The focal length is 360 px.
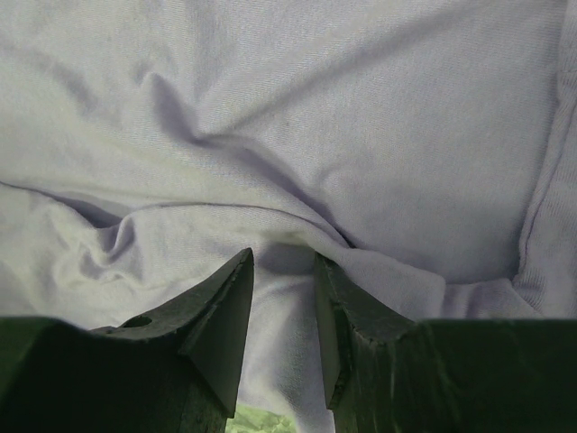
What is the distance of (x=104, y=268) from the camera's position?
0.200 m

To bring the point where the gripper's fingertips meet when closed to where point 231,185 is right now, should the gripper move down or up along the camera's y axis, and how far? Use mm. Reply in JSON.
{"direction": "up", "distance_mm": 31}

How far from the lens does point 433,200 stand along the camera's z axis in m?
0.131

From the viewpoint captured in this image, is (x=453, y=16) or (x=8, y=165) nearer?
(x=453, y=16)

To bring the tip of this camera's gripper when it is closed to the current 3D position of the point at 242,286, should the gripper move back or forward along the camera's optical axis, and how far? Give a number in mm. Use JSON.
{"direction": "back", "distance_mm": 25}

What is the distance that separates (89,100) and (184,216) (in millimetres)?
79

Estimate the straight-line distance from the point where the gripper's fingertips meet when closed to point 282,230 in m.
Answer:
0.012

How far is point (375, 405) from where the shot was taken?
0.054 m

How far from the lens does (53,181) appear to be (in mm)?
202

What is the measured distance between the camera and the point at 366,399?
59 millimetres

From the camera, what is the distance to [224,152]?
15.6 cm

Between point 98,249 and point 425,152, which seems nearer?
point 425,152

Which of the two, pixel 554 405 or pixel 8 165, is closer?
pixel 554 405

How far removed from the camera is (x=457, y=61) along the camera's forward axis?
116 millimetres

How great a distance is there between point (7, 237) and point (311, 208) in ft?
0.681

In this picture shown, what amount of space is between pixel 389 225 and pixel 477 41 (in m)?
0.069

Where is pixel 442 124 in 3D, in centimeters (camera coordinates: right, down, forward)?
(5.1, -3.1, 12.3)

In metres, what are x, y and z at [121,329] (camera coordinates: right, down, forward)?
(-0.034, 0.023, 0.069)

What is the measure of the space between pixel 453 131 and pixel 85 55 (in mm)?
174

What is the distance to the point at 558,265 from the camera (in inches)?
4.68

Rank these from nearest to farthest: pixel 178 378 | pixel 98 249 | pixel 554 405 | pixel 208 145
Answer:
pixel 554 405, pixel 178 378, pixel 208 145, pixel 98 249

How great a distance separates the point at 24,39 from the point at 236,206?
14.4 cm

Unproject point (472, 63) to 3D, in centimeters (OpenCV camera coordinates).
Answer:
(5.8, -4.9, 11.5)

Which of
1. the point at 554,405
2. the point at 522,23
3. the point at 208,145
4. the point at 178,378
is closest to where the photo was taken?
the point at 554,405

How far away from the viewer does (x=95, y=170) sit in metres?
0.186

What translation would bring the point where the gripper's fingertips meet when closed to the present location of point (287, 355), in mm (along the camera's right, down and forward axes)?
(2, 44, 8)

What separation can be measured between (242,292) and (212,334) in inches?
1.60
